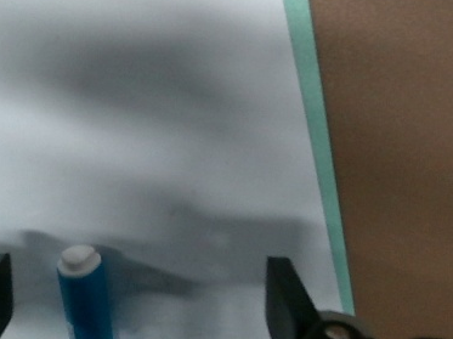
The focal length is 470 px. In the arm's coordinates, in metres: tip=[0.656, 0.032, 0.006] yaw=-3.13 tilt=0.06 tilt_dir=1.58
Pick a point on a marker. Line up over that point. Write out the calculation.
Marker: pixel (86, 328)
Where the gripper would land: (144, 262)
Gap right in the image ≈ -0.019 m
Gap up in the image ≈ -0.018 m
Image right, in the arm's axes = (cos(yaw), sin(yaw)) = (cos(-3.13), sin(-3.13)) = (-1.000, -0.012)
Image up, in the arm's axes = (-sin(yaw), cos(yaw)) = (0.012, -1.000)
Move = gap right * image right + gap up * image up = -0.019 * (-1.000, -0.012) + (-0.018) * (0.012, -1.000) = (0.019, 0.018) m
Goal = tip + move = (0.656, 0.032) + (0.019, 0.018) = (0.675, 0.050) m
Distance to move = sqrt(0.019^2 + 0.018^2) = 0.026 m
Lined up before moving (within 0.02 m)? 0.026 >= 0.02, so no
